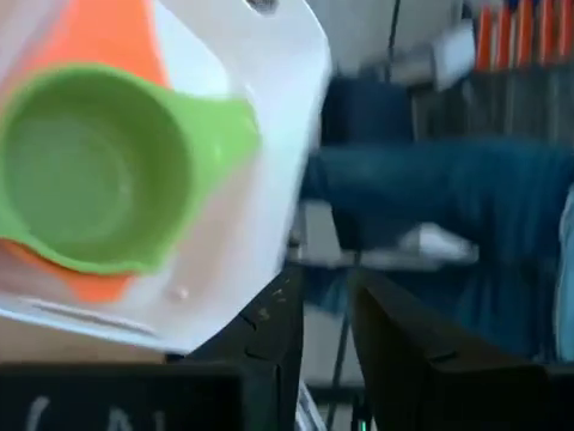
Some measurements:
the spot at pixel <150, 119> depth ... 0.175 m
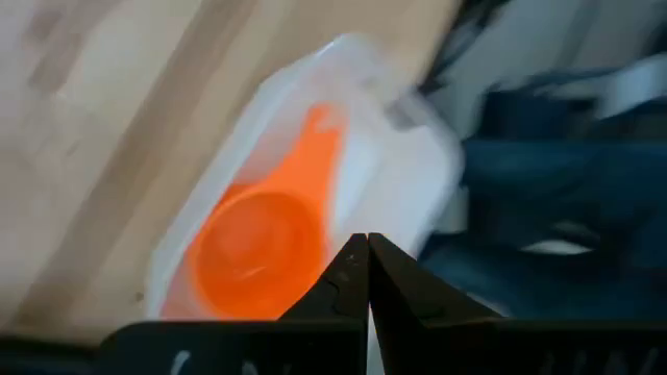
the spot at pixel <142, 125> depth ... 0.199 m
